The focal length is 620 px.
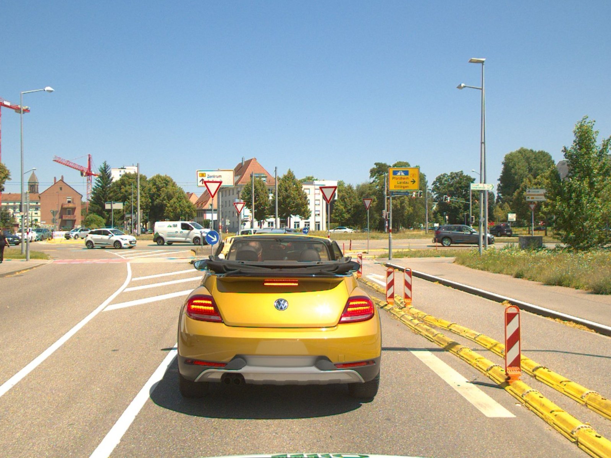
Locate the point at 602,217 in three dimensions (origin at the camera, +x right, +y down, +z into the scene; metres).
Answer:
(13.90, -0.51, 29.32)

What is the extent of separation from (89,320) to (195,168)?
19.9m

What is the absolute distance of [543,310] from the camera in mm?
11725

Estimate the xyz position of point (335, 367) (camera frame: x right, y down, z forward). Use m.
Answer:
(0.23, 1.04, 4.88)

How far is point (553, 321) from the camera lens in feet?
34.8

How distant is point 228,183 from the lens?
30298 millimetres

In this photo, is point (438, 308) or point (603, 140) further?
point (603, 140)

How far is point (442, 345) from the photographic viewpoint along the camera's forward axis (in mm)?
8270

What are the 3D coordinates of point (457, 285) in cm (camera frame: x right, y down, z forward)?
(411, 146, 1680)

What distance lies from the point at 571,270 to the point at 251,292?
42.1 feet

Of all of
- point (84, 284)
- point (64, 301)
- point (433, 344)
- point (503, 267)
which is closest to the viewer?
point (433, 344)

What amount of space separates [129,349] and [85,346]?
690 millimetres

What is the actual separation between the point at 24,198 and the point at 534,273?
1231 inches

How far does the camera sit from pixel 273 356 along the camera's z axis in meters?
4.68

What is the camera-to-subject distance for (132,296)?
14.2 meters

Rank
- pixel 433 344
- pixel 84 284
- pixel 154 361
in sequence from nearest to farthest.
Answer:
pixel 154 361 < pixel 433 344 < pixel 84 284

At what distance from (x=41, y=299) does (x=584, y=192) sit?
23420 mm

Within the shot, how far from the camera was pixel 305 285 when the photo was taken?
5.17 m

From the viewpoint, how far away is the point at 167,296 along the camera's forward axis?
13.8m

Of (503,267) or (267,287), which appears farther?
(503,267)

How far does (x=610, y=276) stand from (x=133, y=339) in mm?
10493

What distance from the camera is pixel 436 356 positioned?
25.0ft

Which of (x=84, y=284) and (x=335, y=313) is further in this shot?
(x=84, y=284)
